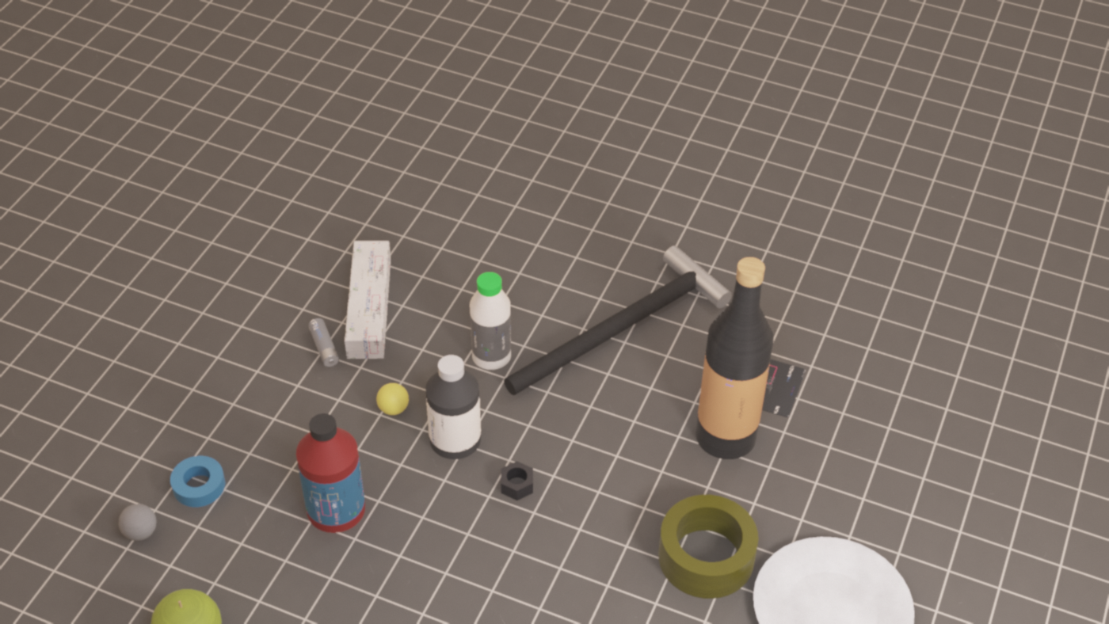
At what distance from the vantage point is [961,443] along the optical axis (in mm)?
1929

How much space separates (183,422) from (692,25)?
1.07 m

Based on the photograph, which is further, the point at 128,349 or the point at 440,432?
the point at 128,349

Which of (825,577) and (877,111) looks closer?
(825,577)

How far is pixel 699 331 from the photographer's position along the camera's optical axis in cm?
205.2

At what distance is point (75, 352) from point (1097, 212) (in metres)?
1.43

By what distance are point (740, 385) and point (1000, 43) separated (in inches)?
38.56

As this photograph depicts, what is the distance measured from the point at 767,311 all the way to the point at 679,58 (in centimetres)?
54.8

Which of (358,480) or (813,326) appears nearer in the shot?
(358,480)

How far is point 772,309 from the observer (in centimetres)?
208.0

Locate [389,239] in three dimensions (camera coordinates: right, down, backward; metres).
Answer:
(-0.230, -0.101, -2.162)

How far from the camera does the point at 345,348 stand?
1996 millimetres

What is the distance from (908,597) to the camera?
175.7 centimetres

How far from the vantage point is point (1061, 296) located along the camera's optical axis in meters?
2.10

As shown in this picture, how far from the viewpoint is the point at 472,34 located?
2.48 metres

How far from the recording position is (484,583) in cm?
178.5

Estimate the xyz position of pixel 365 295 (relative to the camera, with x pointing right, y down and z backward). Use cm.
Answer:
(-24.8, -2.1, -203.9)
